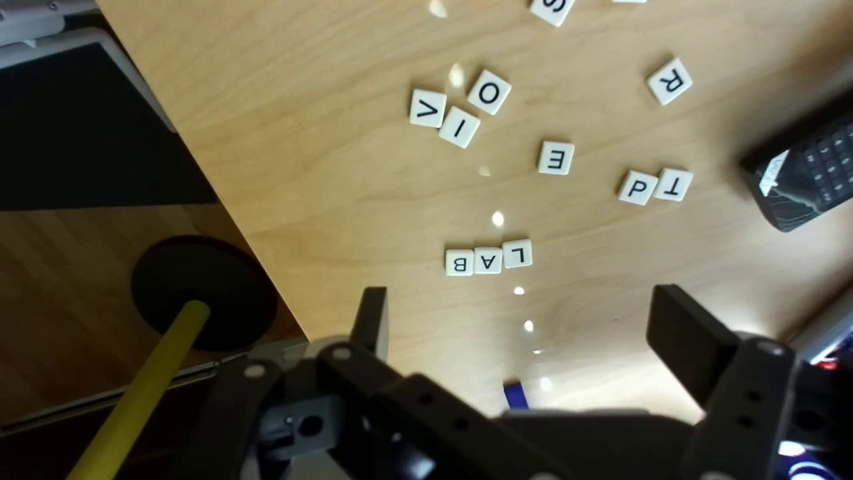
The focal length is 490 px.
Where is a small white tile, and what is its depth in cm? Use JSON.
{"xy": [670, 81], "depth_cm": 26.6}
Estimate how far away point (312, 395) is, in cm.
11.1
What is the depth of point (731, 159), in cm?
29.5
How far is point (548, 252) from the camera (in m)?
0.325
